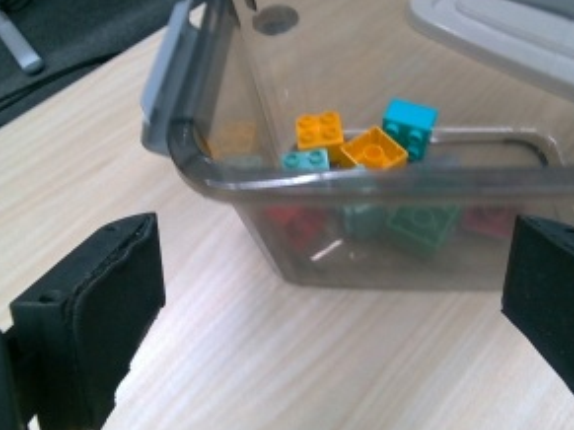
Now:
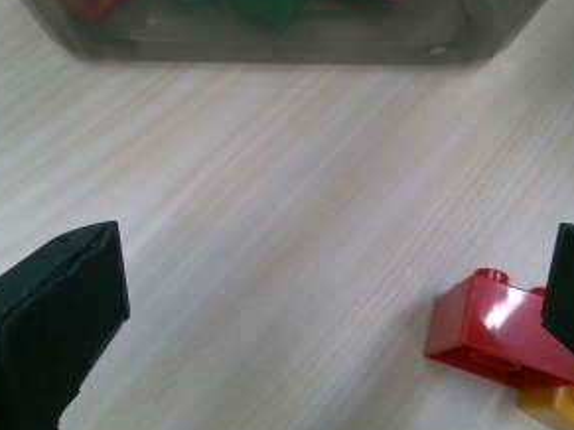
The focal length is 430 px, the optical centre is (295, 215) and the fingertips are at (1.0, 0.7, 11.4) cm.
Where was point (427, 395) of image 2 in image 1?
out of view
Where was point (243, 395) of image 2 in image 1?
out of view
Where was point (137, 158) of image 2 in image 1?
[338, 362]
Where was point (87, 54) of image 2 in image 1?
[294, 278]
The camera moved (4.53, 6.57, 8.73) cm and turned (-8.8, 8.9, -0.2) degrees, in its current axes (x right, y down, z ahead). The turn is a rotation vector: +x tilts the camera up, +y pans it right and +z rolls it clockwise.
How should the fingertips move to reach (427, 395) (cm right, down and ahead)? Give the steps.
In image 1: out of view, so can't triangulate
Depth ~ 13.1 cm
Right of the camera = (x - centre x) * depth / focal length = (427 - 295) * 13.1 / 430 = 4.0 cm
Down from the camera = (y - centre y) * depth / focal length = (395 - 215) * 13.1 / 430 = 5.5 cm
From the fingertips = (right, down, depth) - fingertips = (4.0, 5.5, 13.1) - (1.0, 0.7, 11.4) = (3.0, 4.8, 1.7) cm
Between the fingers? no
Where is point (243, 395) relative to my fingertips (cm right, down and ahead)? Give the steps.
In image 1: out of view, so can't triangulate
Depth ~ 12.9 cm
Right of the camera = (x - centre x) * depth / focal length = (243 - 295) * 12.9 / 430 = -1.6 cm
Down from the camera = (y - centre y) * depth / focal length = (395 - 215) * 12.9 / 430 = 5.4 cm
From the fingertips = (right, down, depth) - fingertips = (-1.6, 5.4, 12.9) - (1.0, 0.7, 11.4) = (-2.6, 4.7, 1.5) cm
Between the fingers? no
